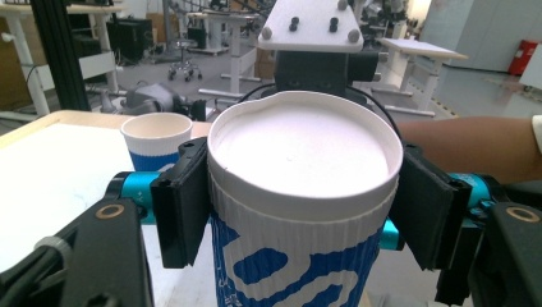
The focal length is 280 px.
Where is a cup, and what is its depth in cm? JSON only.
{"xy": [301, 211], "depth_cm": 6.7}
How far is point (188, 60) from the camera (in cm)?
362.4
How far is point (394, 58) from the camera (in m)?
3.654
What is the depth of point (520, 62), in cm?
410.6
